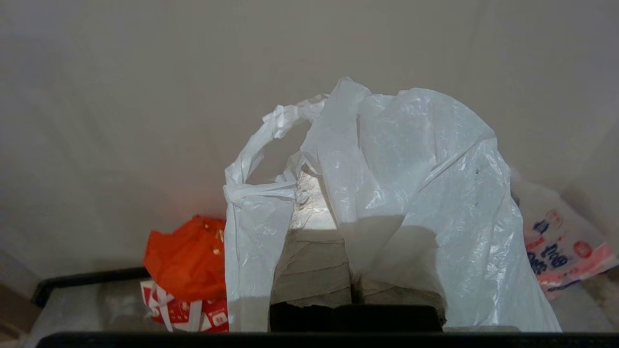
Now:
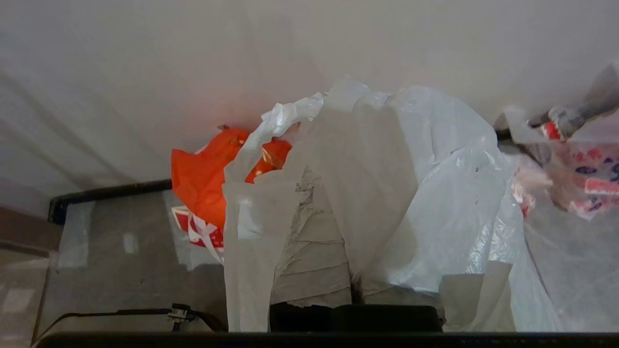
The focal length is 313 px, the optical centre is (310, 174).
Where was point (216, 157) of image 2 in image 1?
[183, 237]
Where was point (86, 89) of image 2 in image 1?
[96, 181]
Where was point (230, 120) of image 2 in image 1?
[199, 212]
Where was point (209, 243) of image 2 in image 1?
[166, 316]
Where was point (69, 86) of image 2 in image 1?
[84, 178]
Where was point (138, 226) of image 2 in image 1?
[110, 310]
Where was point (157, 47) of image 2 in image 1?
[150, 152]
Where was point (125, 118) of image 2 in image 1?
[120, 205]
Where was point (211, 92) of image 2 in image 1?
[187, 187]
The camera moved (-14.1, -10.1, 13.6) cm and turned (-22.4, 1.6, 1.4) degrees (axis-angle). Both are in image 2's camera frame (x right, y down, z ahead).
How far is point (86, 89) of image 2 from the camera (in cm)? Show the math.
Same point in image 1: (96, 181)
Lens distortion: small
With the camera's turn undone = (96, 181) rotated by (22.4, -1.6, -1.4) degrees = (66, 58)
Shift in y = 58 - 89 = -31 px
Pixels from centre = 58 - 174 = -116 px
Depth = (focal length * move down - pixels from centre * move ahead) / shift = (313 * (-10.1) - (-116) * 13.6) / (-31) = (-3161.3 - (-1577.6)) / (-31) = -1583.7 / (-31) = 51.1 cm
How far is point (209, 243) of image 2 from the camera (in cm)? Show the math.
Same point in image 1: (166, 316)
Lens distortion: small
With the camera's turn undone = (166, 316) rotated by (22.4, -1.6, -1.4) degrees = (171, 189)
Shift in y = 189 - 243 = -54 px
Pixels from centre = 189 - 174 = 15 px
Depth = (focal length * move down - pixels from centre * move ahead) / shift = (313 * (-10.1) - 15 * 13.6) / (-54) = (-3161.3 - 204) / (-54) = -3365.3 / (-54) = 62.3 cm
